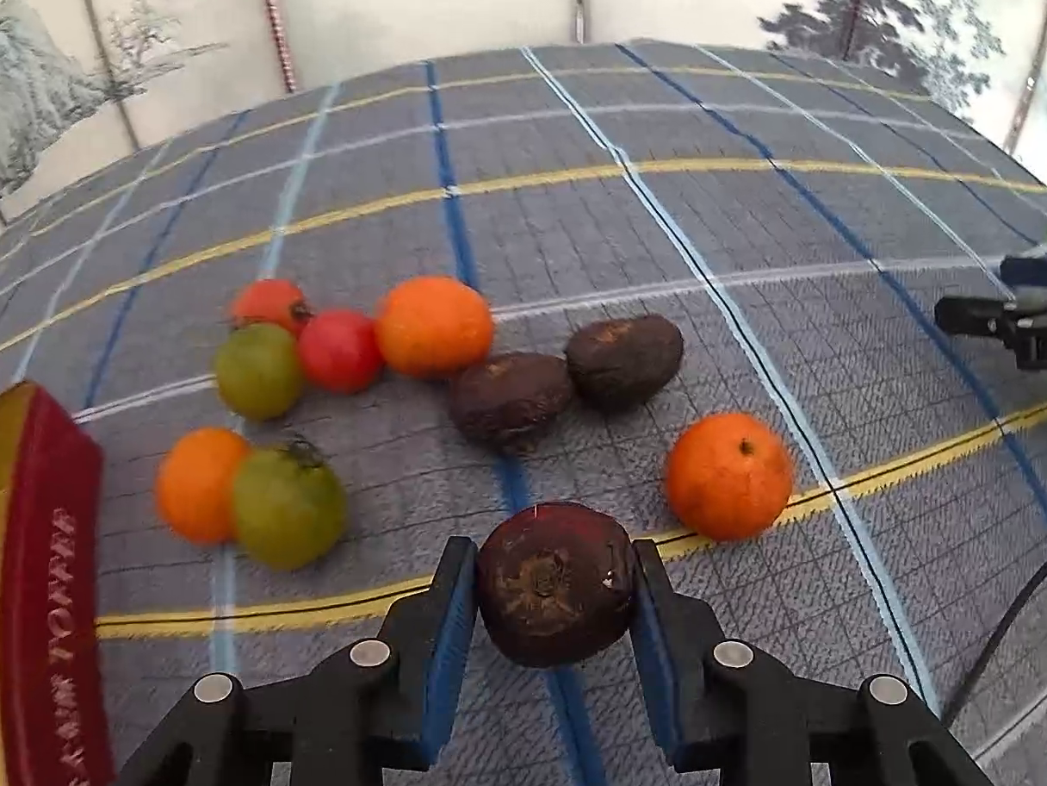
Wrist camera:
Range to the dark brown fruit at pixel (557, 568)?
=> 9.9 centimeters, roughly.
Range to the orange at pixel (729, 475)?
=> 13.6 centimeters, roughly.
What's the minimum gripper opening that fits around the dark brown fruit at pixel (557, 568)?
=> Around 3.2 centimeters, I'd say.
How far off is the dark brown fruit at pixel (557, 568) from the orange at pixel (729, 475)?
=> They're about 6.2 centimeters apart.
